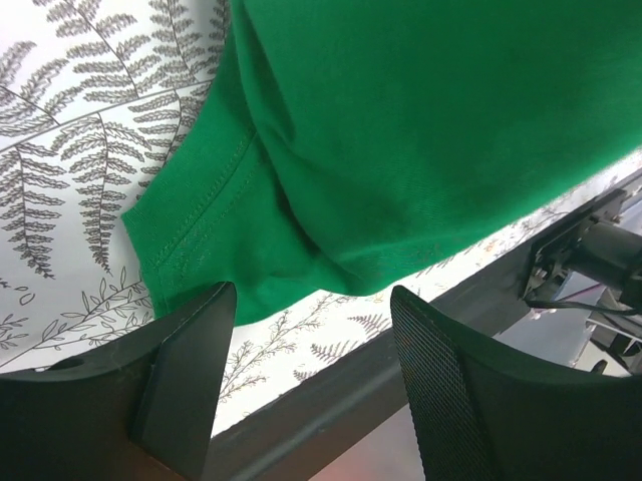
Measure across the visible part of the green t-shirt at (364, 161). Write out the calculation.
True size ≈ 12.0 cm
Edges: (171, 161), (613, 161)
Size in pixels = 613 - 171 = 442 px
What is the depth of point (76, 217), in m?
0.129
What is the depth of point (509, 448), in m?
0.061
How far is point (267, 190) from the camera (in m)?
0.140
